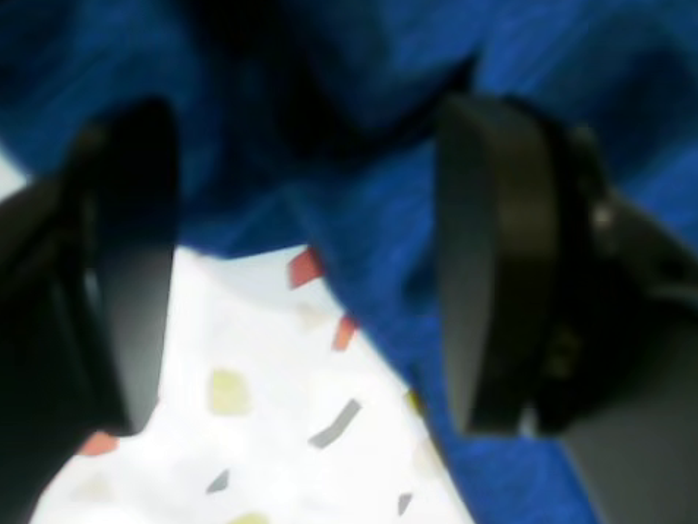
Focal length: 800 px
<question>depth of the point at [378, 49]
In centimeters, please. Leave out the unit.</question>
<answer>15.9</answer>
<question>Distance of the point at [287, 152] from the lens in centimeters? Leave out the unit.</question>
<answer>16.2</answer>
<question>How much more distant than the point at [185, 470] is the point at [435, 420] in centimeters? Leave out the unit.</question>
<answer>2.9</answer>
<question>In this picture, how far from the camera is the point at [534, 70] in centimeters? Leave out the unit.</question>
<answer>19.0</answer>
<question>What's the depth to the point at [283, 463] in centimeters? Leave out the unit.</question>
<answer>18.6</answer>
